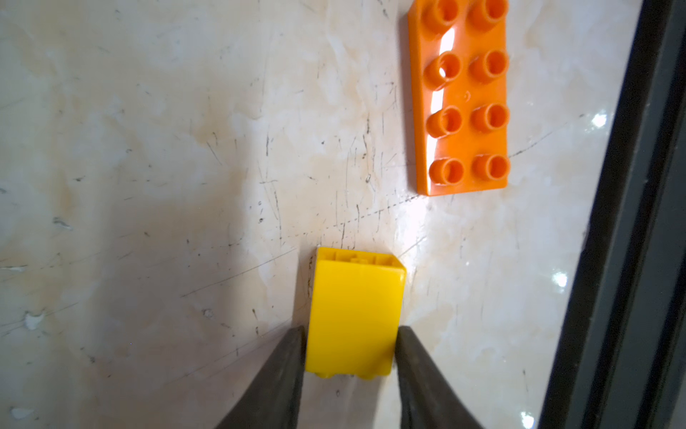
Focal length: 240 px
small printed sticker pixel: No small printed sticker visible.
yellow brick position in the image: (x=354, y=312)
